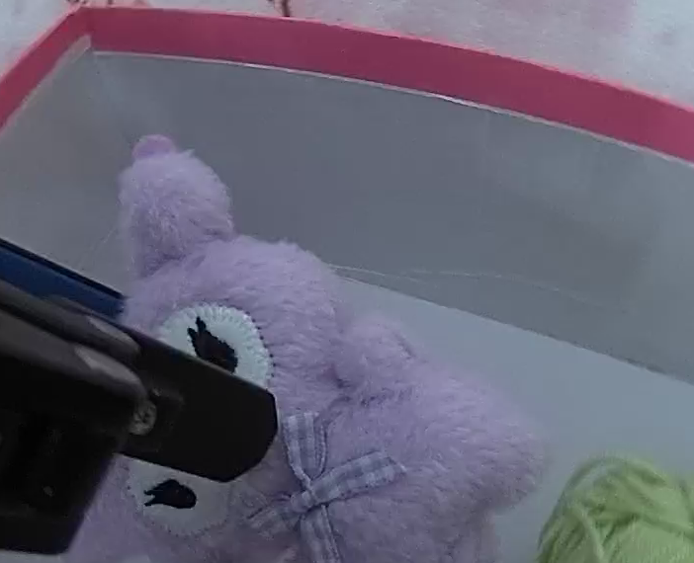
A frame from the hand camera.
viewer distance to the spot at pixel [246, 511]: 13.0 cm
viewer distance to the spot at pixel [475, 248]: 21.6 cm
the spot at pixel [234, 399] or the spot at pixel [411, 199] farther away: the spot at pixel [411, 199]
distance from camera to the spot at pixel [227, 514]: 13.4 cm
